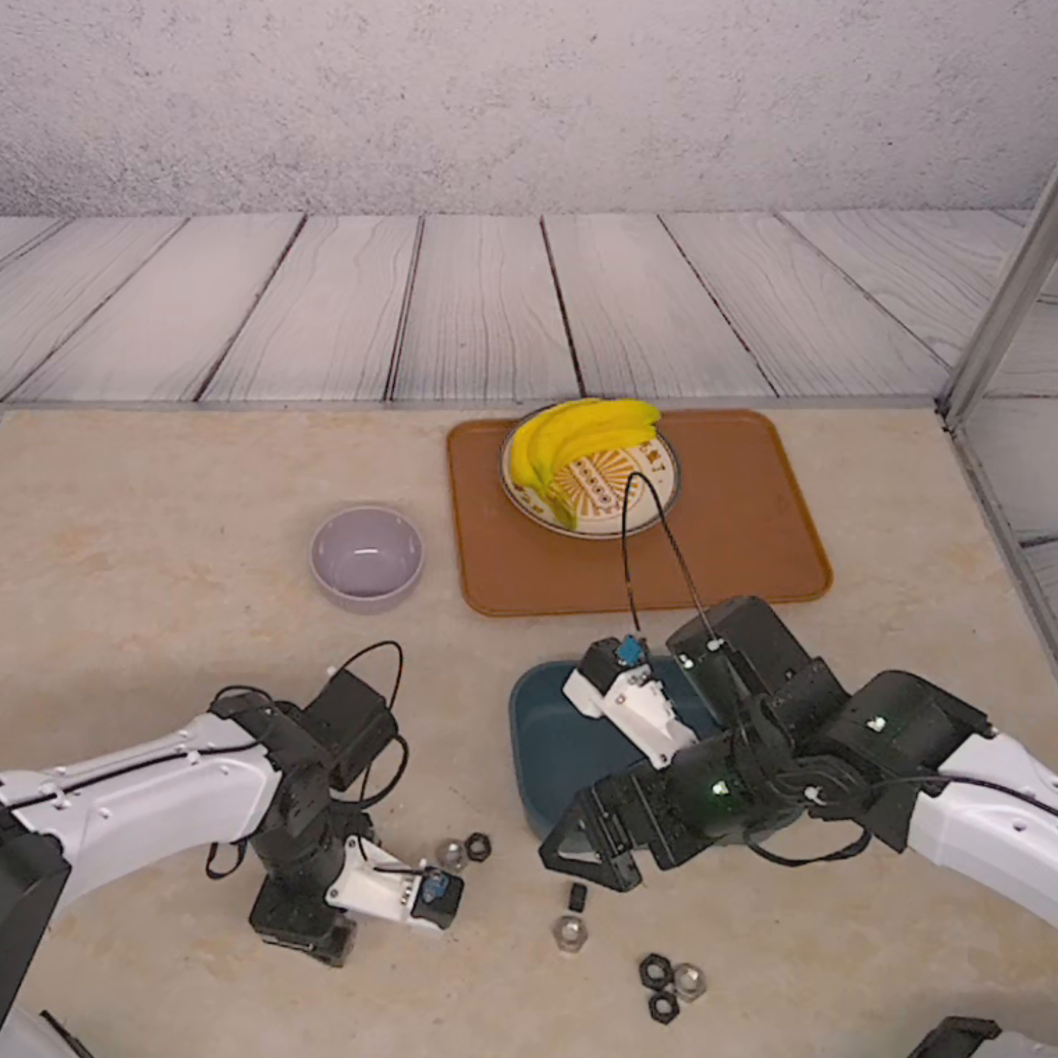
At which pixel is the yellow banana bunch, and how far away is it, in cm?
(545, 440), 111.7 cm
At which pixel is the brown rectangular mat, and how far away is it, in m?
(744, 506), 1.122 m
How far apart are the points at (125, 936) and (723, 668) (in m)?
0.541
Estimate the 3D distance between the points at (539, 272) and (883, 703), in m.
0.669
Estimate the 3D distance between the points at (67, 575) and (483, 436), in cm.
47.4
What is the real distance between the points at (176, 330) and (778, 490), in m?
0.691
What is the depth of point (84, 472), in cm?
119.4
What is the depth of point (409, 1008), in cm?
81.4
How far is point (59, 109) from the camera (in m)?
0.989
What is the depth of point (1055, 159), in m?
1.026
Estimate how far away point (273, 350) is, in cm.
121.2
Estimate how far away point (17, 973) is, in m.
0.464
